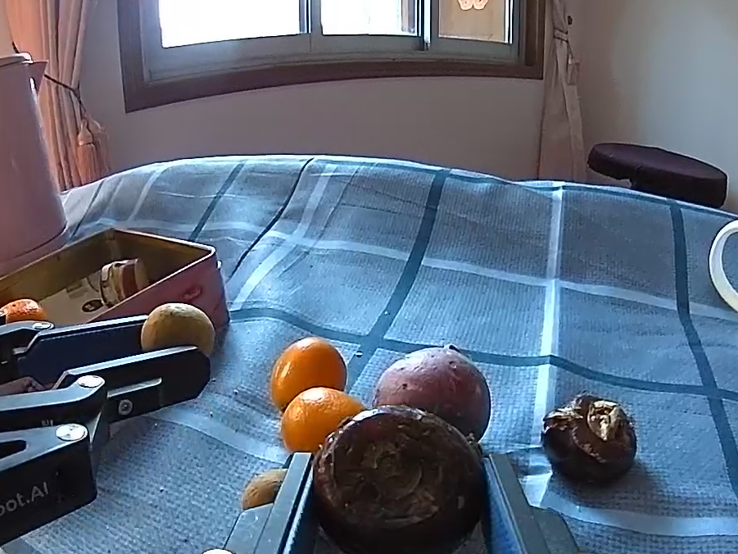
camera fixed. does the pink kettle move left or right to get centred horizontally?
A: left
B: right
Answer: B
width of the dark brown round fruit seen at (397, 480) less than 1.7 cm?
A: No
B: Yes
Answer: A
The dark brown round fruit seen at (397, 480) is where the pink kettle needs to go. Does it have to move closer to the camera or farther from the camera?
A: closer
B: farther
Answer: A
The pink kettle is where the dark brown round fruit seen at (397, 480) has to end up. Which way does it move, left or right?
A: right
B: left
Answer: B
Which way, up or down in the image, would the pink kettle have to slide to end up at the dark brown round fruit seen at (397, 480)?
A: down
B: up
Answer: A
